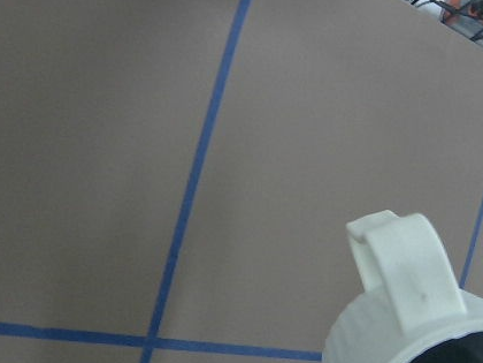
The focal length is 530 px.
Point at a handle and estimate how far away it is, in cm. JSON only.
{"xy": [399, 255], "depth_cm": 16.7}
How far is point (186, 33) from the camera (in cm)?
47.1
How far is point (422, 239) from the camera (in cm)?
16.8
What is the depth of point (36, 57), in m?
0.412
